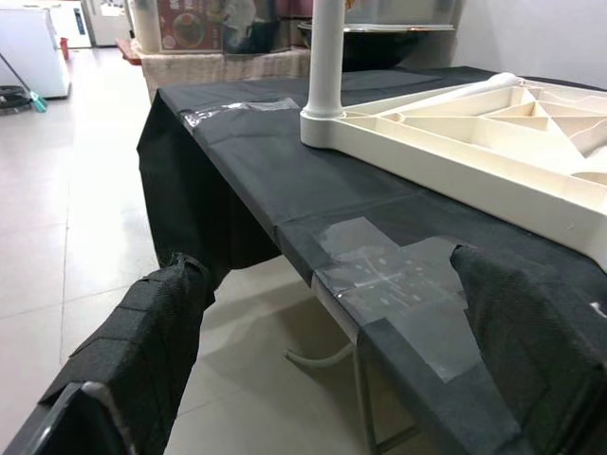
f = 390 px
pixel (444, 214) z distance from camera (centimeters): 33.8
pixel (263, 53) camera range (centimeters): 122.0
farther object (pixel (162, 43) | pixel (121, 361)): pixel (162, 43)
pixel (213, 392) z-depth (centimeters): 90.2
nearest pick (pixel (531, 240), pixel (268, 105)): pixel (531, 240)
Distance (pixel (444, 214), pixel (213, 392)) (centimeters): 77.2
